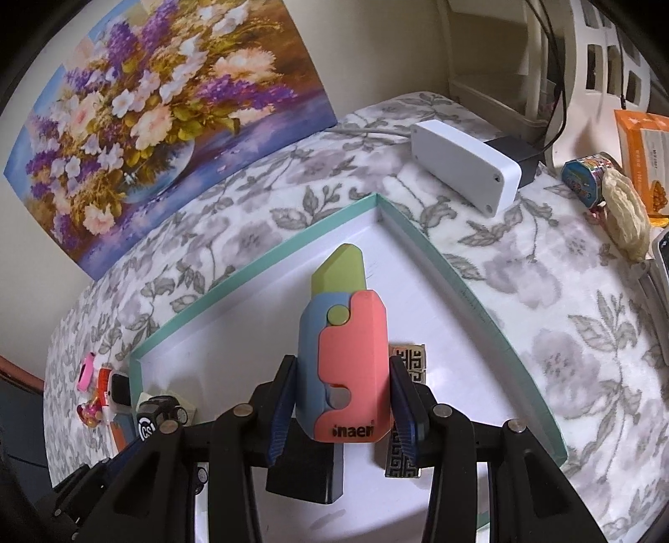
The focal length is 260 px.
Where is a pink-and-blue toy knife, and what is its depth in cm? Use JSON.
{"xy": [345, 367], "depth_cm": 10.3}
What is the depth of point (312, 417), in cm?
9.7
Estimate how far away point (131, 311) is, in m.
0.267
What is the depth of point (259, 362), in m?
0.185
